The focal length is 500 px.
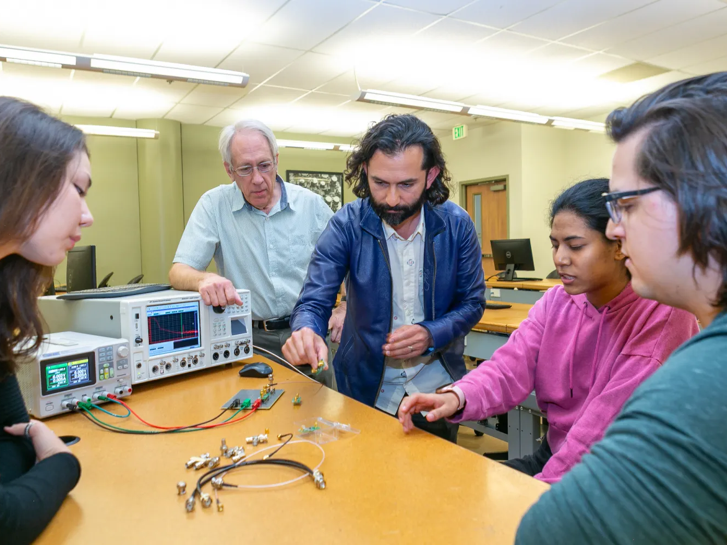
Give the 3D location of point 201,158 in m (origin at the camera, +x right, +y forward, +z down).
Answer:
(-2.53, 7.84, -1.78)

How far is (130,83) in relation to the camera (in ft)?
18.3

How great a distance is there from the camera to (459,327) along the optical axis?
173cm

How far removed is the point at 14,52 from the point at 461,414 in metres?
4.17

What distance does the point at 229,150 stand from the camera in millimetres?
2346

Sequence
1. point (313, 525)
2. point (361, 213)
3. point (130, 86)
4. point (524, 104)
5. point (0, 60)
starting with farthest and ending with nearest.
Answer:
point (524, 104) > point (130, 86) > point (0, 60) > point (361, 213) > point (313, 525)

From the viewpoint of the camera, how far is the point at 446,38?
4.53 m

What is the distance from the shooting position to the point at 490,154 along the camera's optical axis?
27.2ft

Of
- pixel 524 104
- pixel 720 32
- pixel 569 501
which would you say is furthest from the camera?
pixel 524 104

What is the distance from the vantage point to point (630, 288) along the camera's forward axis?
1.37 m

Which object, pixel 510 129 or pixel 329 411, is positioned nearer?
pixel 329 411

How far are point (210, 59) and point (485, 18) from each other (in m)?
2.61

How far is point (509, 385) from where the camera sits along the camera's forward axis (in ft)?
4.85

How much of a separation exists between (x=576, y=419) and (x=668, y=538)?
3.34 ft

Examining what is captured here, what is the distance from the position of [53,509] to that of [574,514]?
2.85 ft

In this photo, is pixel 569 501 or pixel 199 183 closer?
pixel 569 501

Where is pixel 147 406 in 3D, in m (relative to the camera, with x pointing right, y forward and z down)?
(-0.65, 1.51, 0.40)

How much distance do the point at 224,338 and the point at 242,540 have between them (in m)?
1.09

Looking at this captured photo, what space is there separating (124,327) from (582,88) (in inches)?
240

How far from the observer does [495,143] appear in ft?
26.9

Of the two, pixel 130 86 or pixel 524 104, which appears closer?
pixel 130 86

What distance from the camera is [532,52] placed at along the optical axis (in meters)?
4.90

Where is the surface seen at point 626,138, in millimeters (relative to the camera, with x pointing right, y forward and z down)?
(360, 682, -183)
